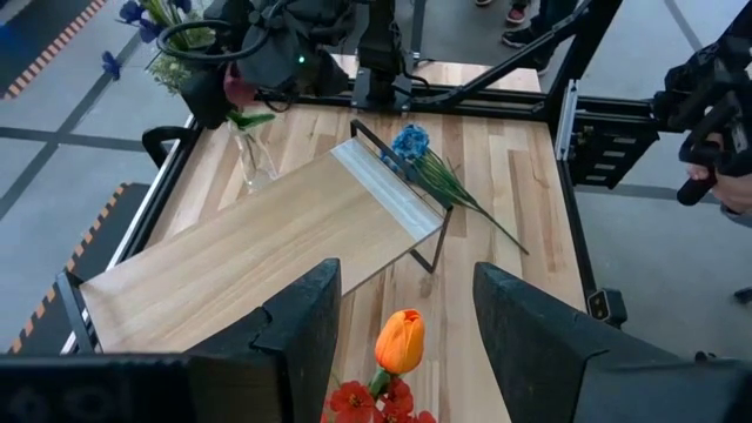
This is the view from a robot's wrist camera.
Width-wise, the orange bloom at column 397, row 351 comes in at 1.2 inches.
